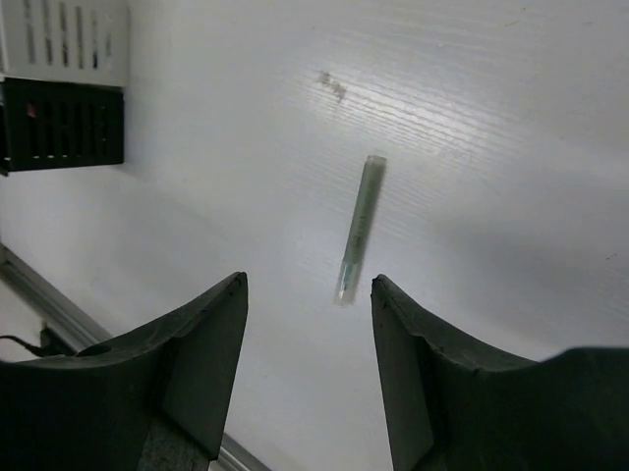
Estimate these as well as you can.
### Range to the grey-green pen at pixel (358, 227)?
About 28.7 cm

### What depth would a depth sensor at the camera report for the spot at (460, 22)?
About 22.6 cm

### i need the depth for the spot at (235, 122)
About 32.8 cm

